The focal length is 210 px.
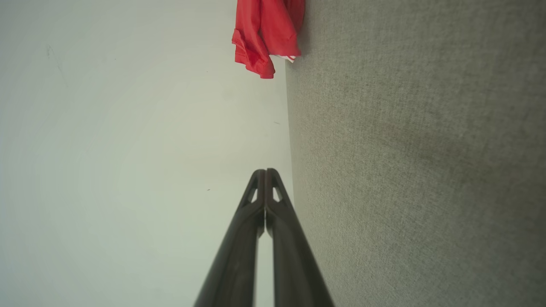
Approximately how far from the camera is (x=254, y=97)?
52.8 centimetres

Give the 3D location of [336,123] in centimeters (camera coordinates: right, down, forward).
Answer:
(5.7, -2.6, 18.9)

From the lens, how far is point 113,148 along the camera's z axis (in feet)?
1.754

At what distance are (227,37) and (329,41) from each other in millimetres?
357

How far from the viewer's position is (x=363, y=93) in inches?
5.64

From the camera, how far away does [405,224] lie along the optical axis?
125 mm

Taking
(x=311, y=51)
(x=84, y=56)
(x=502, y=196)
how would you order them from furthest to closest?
(x=84, y=56)
(x=311, y=51)
(x=502, y=196)

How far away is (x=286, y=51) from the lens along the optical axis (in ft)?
0.814

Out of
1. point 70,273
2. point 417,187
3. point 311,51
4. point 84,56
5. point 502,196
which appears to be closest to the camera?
point 502,196

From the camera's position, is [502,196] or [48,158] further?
[48,158]

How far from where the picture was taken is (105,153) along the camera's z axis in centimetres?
53.7

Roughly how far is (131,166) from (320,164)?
1.777ft

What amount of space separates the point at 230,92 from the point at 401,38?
0.453 m

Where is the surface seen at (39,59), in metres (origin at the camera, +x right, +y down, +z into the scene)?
(-0.502, -0.201, 0.421)

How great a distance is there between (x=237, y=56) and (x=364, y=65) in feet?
0.737

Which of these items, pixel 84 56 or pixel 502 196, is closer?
pixel 502 196

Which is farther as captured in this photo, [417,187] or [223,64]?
[223,64]

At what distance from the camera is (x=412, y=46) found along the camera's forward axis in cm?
9.9

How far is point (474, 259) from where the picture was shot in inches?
3.48

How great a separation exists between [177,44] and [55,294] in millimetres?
1037

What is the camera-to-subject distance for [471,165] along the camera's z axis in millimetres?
85

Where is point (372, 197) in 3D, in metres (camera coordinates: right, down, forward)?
(0.072, 0.033, 0.152)

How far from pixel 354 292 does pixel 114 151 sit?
61.1 centimetres
